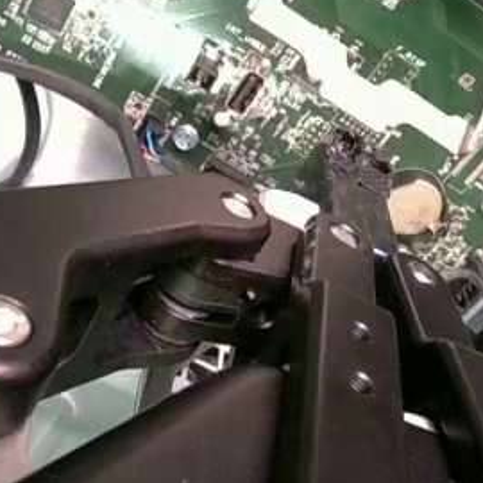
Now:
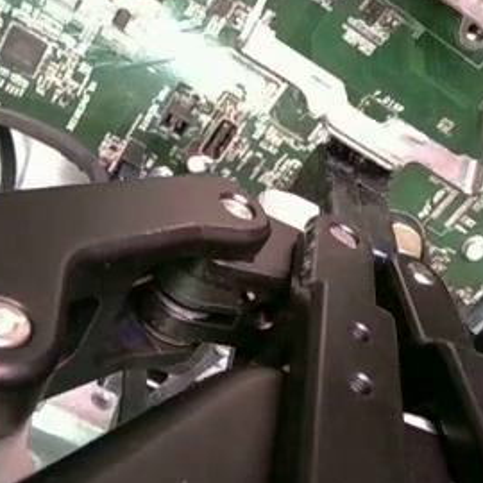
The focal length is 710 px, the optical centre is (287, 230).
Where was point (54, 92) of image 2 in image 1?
[81, 48]
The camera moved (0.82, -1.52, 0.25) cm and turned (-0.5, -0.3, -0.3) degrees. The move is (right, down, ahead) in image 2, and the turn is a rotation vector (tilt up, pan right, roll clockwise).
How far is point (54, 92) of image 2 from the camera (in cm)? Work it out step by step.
In image 1: (81, 48)
Lens distortion: small
Corrected for the turn = (81, 48) rotated by (0.5, 0.3, 0.3) degrees = (86, 41)
Parallax in y = 41 − 92 = -51 px
Pixels from centre = 41 − 230 = -189 px
Depth = (focal length × move down − pixels from centre × move ahead) ÷ parallax = (710 × (-1.52) − (-189) × 0.25) ÷ (-51) = (-1079.2 − (-47.25)) ÷ (-51) = -1031.95 ÷ (-51) = 20.2 cm
